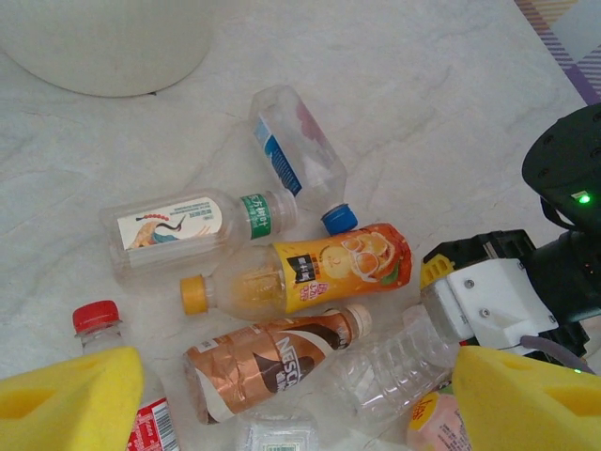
**Question:** which is wider irl, the red cap near (92, 315) or the orange-juice bottle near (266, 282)?
(A) the orange-juice bottle
(B) the red cap
**Answer:** A

**Question:** The red cap near (92, 315) is the target. Which way does the orange-juice bottle have to move in the image to reach it, right or left?
(A) left
(B) right
**Answer:** A

